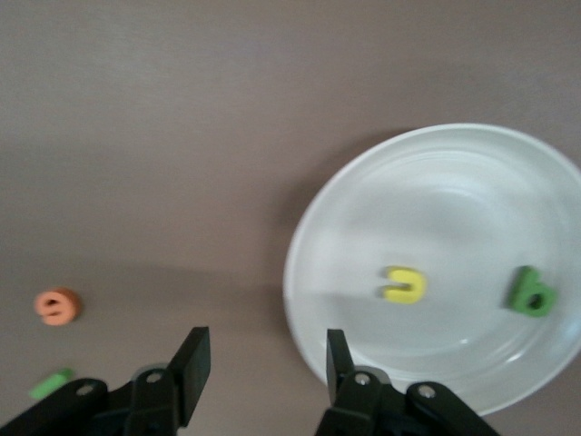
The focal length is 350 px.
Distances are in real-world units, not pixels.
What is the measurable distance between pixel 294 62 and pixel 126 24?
104 mm

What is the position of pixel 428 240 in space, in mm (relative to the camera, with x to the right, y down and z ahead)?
(89, 14, 232)

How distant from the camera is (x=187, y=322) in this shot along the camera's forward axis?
25.4 cm

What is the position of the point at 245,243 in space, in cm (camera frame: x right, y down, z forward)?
(-3.2, 1.7, 24.0)

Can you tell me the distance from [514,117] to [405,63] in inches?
3.03

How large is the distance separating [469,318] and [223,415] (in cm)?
19.9

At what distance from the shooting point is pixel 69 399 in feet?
0.33

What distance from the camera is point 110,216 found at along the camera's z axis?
0.779 feet

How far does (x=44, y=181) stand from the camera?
0.764 ft

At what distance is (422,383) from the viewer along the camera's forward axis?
0.11m

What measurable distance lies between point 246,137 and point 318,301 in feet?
0.38

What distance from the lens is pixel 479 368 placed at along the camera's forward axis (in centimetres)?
24.7

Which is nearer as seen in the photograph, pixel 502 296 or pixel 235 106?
pixel 235 106

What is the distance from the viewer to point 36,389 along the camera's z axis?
0.26 m

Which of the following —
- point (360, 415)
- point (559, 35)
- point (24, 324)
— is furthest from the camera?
point (24, 324)

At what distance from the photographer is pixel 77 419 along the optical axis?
0.10m

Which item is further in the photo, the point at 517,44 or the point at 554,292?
the point at 554,292

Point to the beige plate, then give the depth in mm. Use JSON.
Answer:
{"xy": [473, 182], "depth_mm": 221}

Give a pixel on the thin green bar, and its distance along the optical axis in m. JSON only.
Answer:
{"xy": [52, 382], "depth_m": 0.261}
